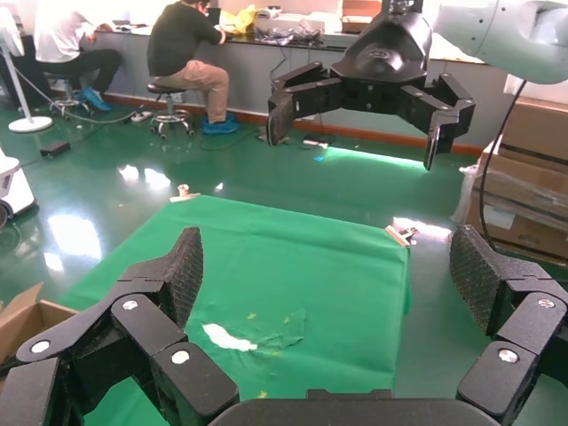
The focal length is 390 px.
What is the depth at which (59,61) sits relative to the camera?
3.763m

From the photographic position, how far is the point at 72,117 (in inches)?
150.01

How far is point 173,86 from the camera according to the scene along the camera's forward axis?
127.79 inches

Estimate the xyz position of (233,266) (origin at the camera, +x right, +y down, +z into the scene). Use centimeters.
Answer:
(-9.8, 10.6, 76.7)

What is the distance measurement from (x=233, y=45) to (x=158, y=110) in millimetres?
1017

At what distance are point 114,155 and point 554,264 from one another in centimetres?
304.1

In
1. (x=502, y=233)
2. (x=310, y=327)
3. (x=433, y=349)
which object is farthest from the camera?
(x=502, y=233)

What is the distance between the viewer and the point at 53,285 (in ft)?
6.121

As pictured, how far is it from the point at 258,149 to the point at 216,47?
1.129 metres

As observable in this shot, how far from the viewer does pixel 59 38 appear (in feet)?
11.971

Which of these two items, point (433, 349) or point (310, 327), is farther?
point (433, 349)

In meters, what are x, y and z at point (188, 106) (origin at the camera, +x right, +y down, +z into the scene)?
(-0.913, -1.030, 3.778)

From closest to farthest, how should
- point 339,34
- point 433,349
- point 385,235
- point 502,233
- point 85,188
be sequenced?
point 385,235
point 433,349
point 502,233
point 85,188
point 339,34

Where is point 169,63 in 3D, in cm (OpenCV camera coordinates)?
(-91.3, -119.5, 313.8)

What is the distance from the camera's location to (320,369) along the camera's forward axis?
574mm

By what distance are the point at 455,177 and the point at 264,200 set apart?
4.549 feet

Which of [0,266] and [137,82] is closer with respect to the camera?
[0,266]

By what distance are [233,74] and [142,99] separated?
3.502 feet

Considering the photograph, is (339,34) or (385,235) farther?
(339,34)

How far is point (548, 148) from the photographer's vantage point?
1696 mm

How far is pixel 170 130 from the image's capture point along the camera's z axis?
351.4 centimetres

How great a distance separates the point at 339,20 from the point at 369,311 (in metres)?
3.441

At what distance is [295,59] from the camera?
338.4 cm
